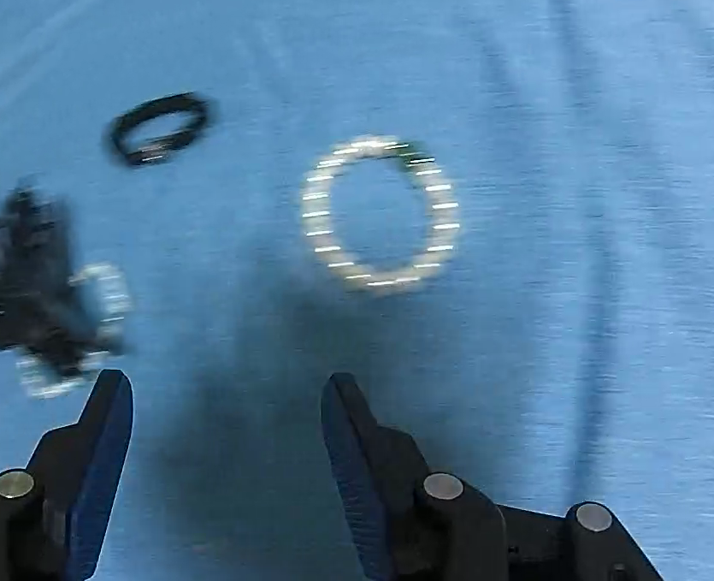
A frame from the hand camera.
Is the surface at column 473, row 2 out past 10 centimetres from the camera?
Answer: Yes
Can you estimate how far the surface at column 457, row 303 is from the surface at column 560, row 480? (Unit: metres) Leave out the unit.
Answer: 0.072
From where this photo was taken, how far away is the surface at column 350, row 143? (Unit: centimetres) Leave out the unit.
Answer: 22.9
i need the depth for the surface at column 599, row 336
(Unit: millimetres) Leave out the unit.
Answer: 170
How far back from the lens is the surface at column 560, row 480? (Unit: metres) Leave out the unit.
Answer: 0.151
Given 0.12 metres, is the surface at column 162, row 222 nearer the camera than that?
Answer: No
